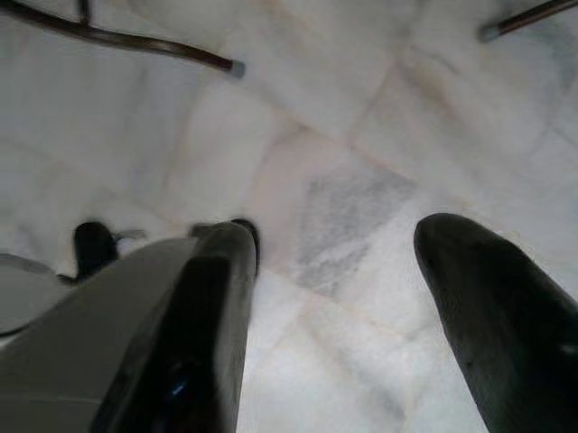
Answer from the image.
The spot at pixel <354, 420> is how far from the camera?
63.6 cm.
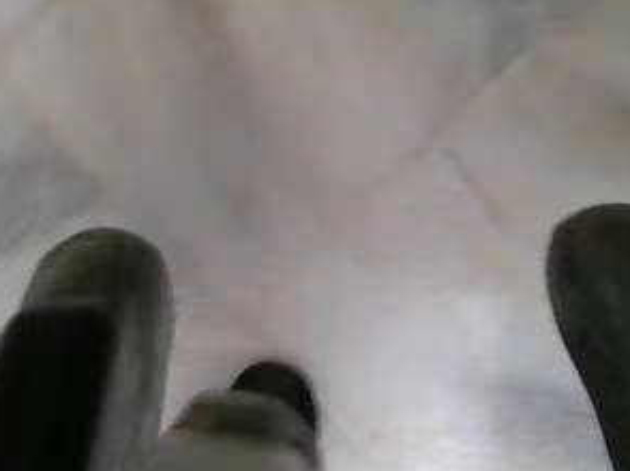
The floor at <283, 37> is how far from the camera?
64.0 cm.
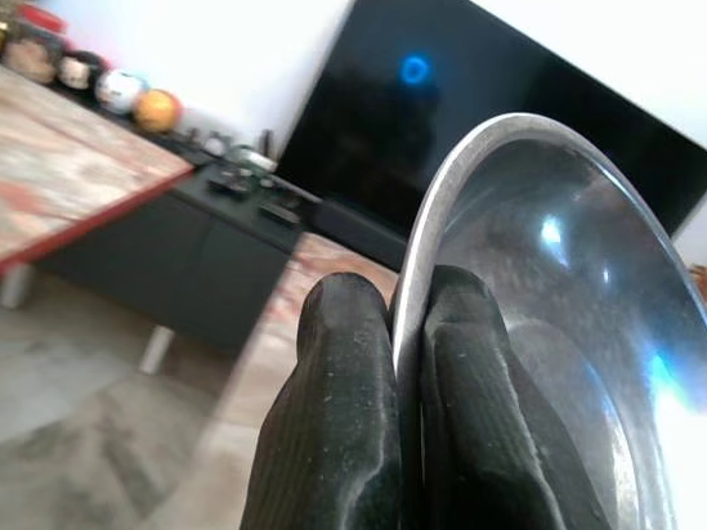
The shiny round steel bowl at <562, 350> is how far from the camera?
18.6 cm.
